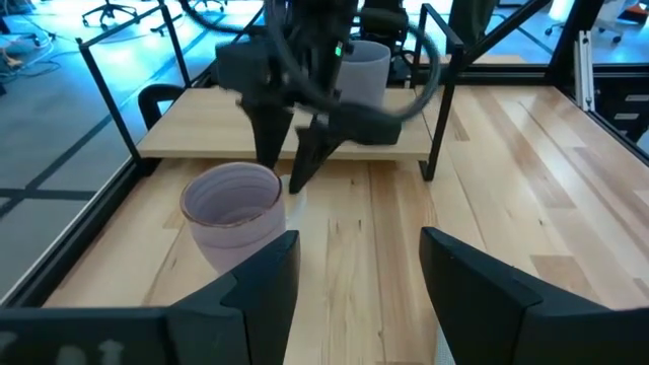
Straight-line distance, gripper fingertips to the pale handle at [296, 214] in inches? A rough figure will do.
12 inches

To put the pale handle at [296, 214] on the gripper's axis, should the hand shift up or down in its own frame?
down

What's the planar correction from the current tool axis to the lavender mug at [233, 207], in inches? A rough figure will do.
4 inches left, then 3 inches down

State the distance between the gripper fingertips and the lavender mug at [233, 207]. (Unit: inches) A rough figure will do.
10 inches

